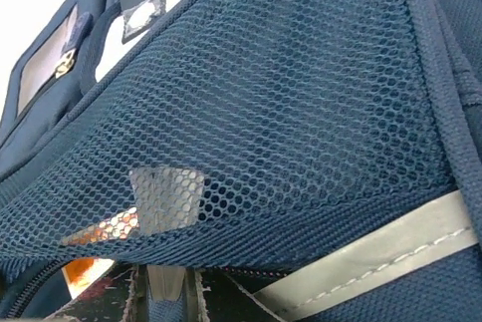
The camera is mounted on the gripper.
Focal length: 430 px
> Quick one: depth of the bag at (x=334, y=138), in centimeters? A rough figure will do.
10
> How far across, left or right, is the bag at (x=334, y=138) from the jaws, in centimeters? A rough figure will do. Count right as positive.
4
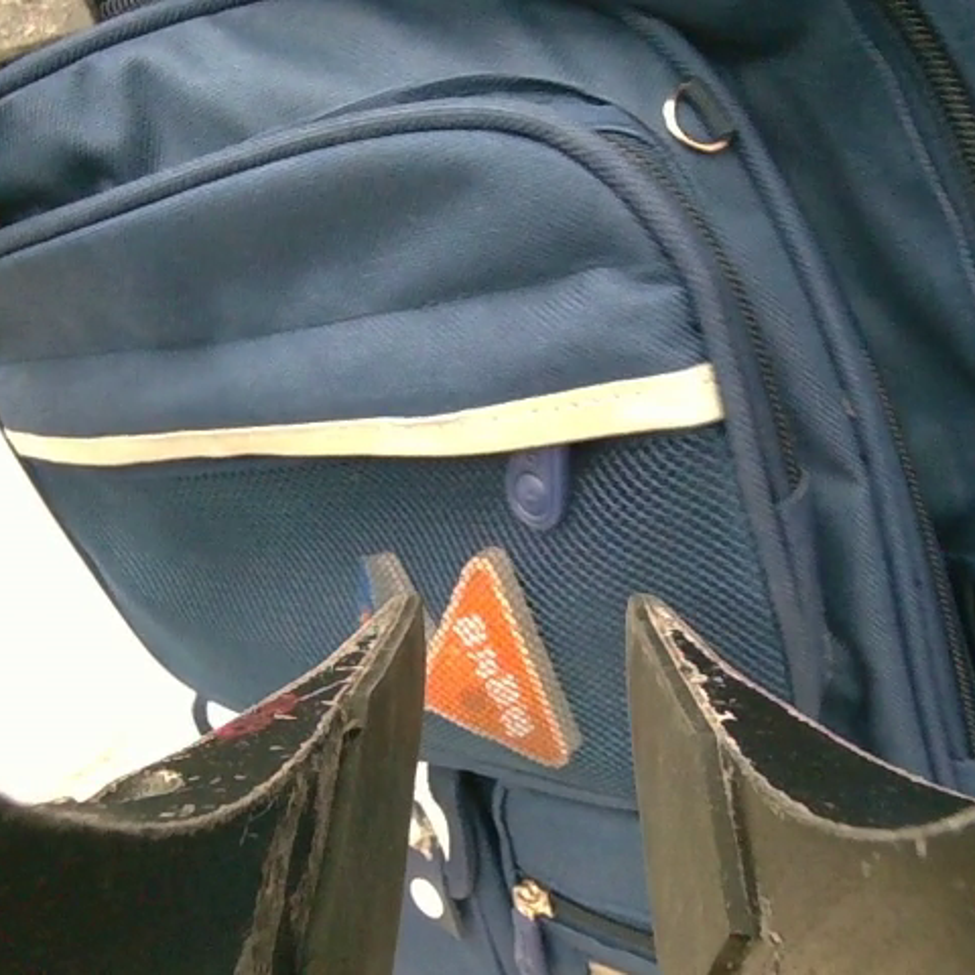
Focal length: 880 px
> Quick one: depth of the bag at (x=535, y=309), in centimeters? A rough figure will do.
15
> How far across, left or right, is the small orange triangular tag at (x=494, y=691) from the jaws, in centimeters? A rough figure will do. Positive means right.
-1
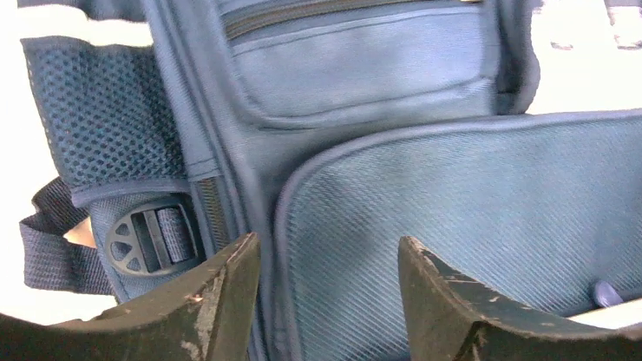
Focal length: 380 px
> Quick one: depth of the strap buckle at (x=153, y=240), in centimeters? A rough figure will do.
15
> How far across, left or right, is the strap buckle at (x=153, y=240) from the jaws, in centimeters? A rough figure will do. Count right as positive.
-7
